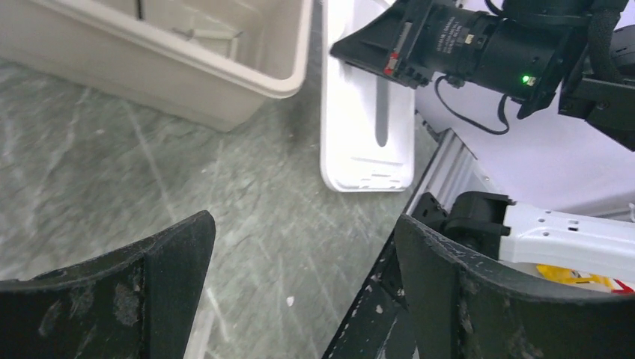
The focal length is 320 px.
Q1. how far ahead along the gripper direction is the cream plastic tub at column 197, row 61
A1. 14.7 cm

Q2. gripper has to go right for the cream plastic tub? Reply YES or NO.
A2. NO

